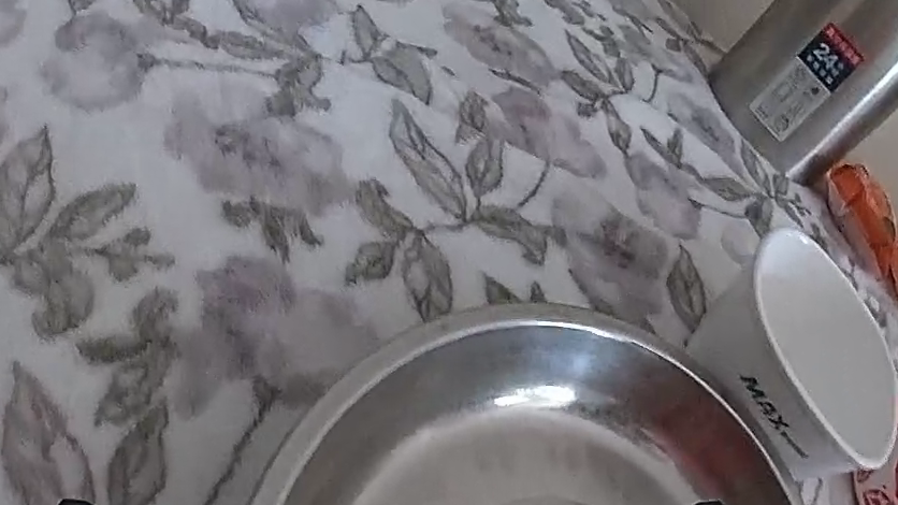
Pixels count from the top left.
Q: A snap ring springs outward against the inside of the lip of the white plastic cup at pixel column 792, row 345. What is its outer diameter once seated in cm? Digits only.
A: 10.7
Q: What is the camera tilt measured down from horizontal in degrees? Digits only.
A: 46
